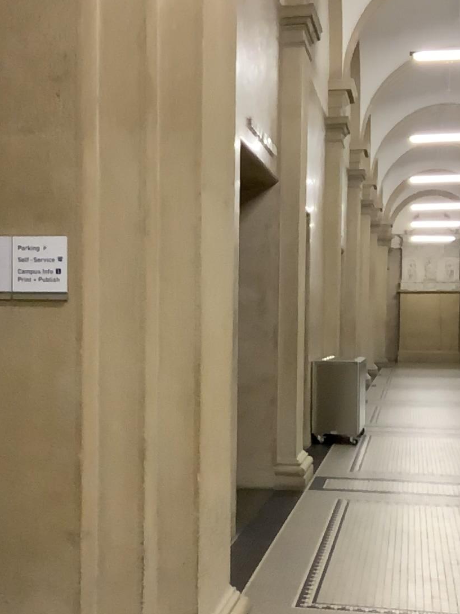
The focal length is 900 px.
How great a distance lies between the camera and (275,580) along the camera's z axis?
4855 mm

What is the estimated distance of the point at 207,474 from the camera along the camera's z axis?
141 inches

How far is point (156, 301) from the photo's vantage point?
3.50 meters

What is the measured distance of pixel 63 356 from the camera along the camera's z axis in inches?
130

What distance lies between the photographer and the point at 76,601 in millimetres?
3295

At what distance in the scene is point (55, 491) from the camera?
3303 mm

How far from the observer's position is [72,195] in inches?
130

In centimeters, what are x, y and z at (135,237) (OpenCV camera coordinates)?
(-36, -26, 345)

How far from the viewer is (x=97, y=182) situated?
3.35 metres

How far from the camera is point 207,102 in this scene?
356 centimetres
